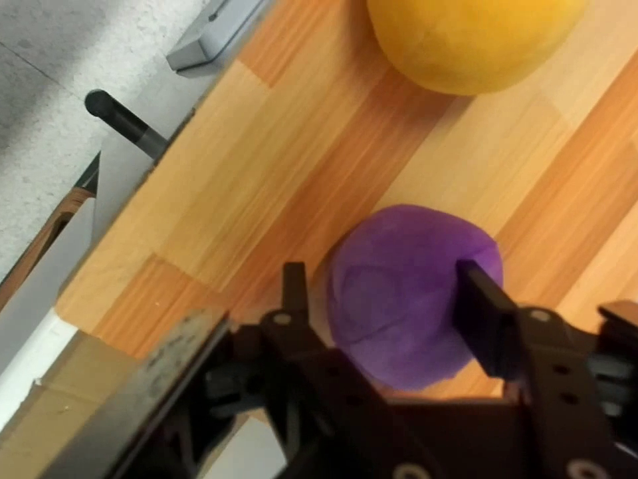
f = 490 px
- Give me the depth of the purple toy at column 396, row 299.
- Roughly 16.3 centimetres from the viewpoint.
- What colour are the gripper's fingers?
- Black
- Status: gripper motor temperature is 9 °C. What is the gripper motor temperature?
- The gripper motor temperature is 9 °C.
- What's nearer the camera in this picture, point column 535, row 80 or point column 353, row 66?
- It's point column 353, row 66.
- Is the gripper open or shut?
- The gripper is open.
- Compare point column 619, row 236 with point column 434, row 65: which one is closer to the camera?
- Pretty sure it's point column 434, row 65.
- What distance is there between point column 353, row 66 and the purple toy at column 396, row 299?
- Just about 8.4 centimetres.
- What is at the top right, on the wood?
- A rounded yellow object
